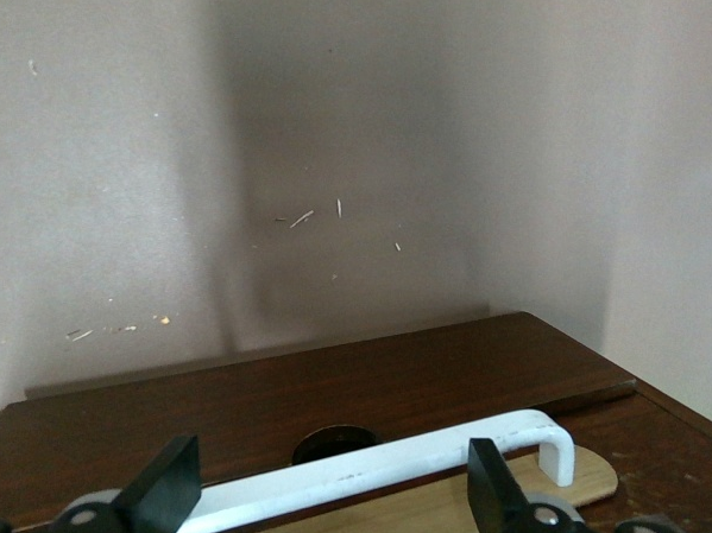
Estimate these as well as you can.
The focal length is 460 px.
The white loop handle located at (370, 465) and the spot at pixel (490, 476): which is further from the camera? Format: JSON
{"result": "white loop handle located at (370, 465)"}
